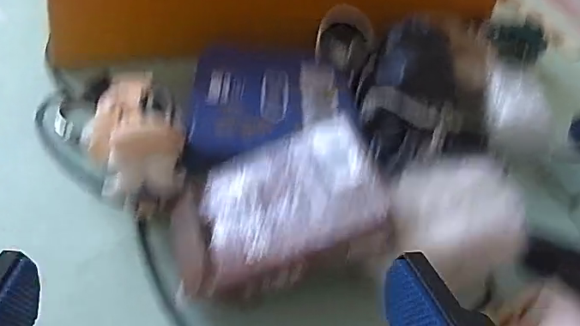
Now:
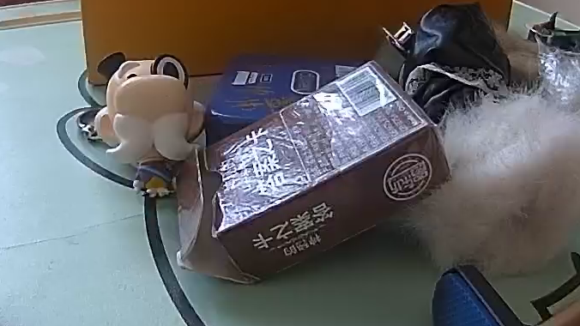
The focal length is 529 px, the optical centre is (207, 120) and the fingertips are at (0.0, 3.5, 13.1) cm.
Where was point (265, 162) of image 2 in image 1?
[251, 216]
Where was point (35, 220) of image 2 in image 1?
[36, 239]
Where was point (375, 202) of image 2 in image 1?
[341, 259]
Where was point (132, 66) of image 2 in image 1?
[120, 96]
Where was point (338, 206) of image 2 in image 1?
[312, 263]
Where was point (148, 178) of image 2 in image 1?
[139, 204]
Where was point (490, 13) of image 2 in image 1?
[449, 12]
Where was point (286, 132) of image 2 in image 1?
[269, 189]
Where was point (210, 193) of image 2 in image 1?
[205, 244]
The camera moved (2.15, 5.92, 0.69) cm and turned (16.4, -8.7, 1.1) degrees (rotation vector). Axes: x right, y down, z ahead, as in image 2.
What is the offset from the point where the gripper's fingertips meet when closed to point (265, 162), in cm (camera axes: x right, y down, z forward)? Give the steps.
Match in image 1: (251, 216)
Lens distortion: small
With the camera's turn undone = (251, 216) rotated by (-16.4, 8.7, -1.1) degrees = (347, 389)
Parallax in y = 389 − 162 = 227 px
Pixels from centre = 389 − 120 = 269 px
Depth = (focal length × move down − pixels from centre × move ahead) / parallax = (529 × 5.92 − 269 × 0.69) / 227 = (3131.68 − 185.61) / 227 = 2946.07 / 227 = 13.0 cm
Right of the camera = (x − centre x) × depth / focal length = (265 − 207) × 13.0 / 529 = 1.4 cm
Down from the camera = (y − centre y) × depth / focal length = (162 − 120) × 13.0 / 529 = 1.0 cm
Offset = (right, down, depth) − fingertips = (1.4, 1.0, 13.0) − (0.0, 3.5, 13.1) = (1.4, -2.5, -0.1) cm
Between the fingers? no
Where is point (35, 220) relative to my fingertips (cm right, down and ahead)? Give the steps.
Match in image 1: (36, 239)
Lens distortion: small
With the camera's turn undone = (36, 239) rotated by (-16.4, 8.7, -1.1) degrees = (112, 409)
Parallax in y = 409 − 220 = 189 px
Pixels from centre = 409 − 120 = 289 px
Depth = (focal length × move down − pixels from centre × move ahead) / parallax = (529 × 5.92 − 289 × 0.69) / 189 = (3131.68 − 199.41) / 189 = 2932.27 / 189 = 15.5 cm
Right of the camera ≈ -5.3 cm
Down from the camera ≈ 3.1 cm
Offset = (right, down, depth) − fingertips = (-5.3, 3.1, 15.5) − (0.0, 3.5, 13.1) = (-5.3, -0.4, 2.4) cm
Between the fingers? no
